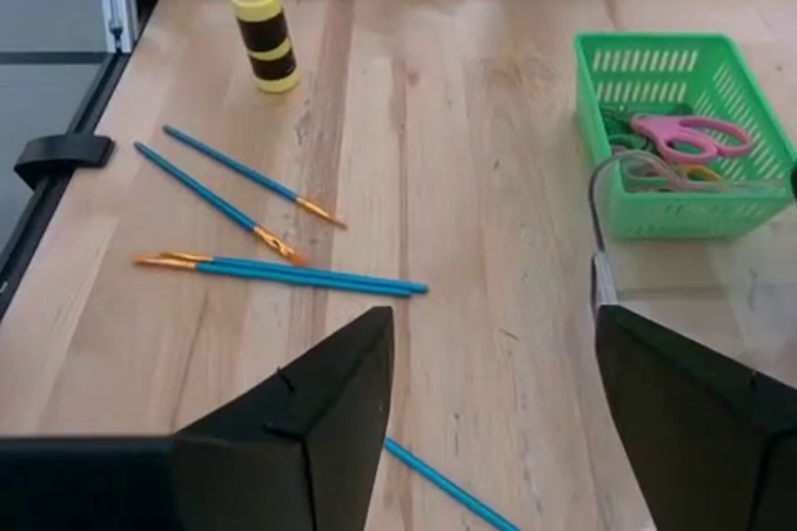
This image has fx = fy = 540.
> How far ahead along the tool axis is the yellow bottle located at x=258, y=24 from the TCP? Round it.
Still 31 centimeters.
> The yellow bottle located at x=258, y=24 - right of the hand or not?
no
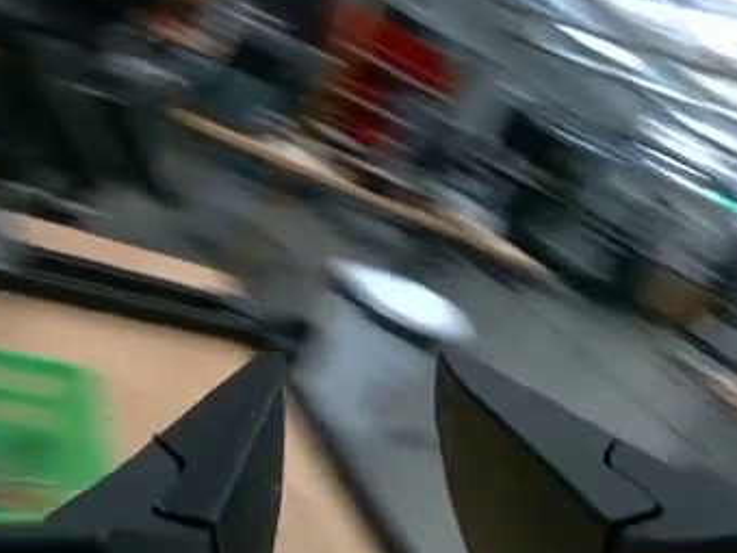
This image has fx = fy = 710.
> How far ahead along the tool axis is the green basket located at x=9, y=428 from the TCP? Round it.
Still 33 centimeters.
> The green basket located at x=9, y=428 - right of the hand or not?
no
